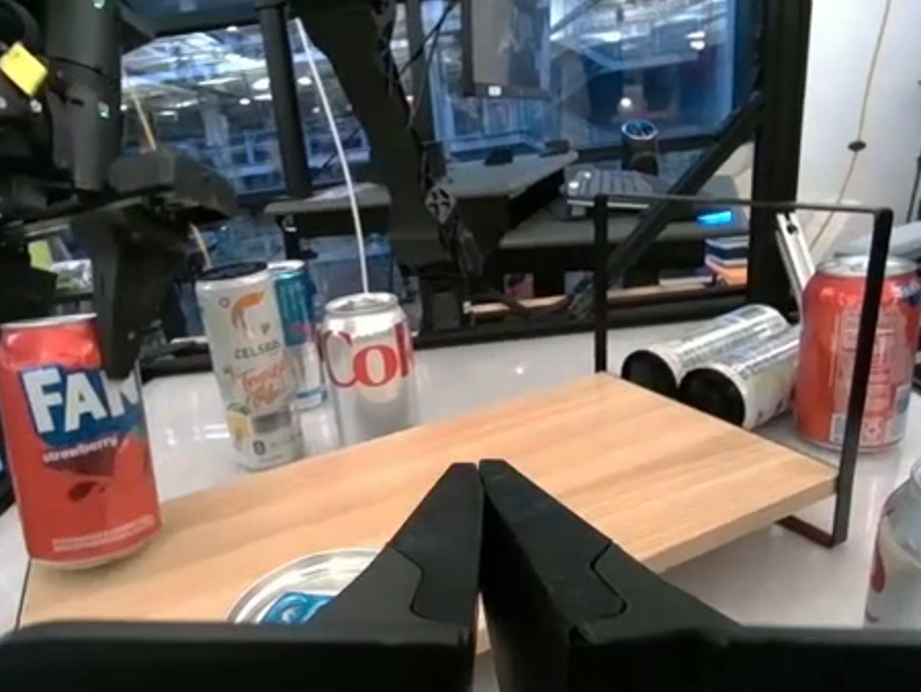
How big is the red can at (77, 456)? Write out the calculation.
Actual size ≈ 12.4 cm
Endpoints: (57, 318), (94, 563)
Apparent size = √((94 - 57)² + (563 - 318)²) = 248 px
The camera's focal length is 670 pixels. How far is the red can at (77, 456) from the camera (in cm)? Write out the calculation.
Distance = focal length × actual size / apparent size = 670 × 12.4 / 248 = 33.5 cm
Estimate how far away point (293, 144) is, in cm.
119.5
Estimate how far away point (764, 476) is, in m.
0.351
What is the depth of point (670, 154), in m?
3.426
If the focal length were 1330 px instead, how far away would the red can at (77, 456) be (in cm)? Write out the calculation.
Distance = focal length × actual size / apparent size = 1330 × 12.4 / 248 = 66.5 cm
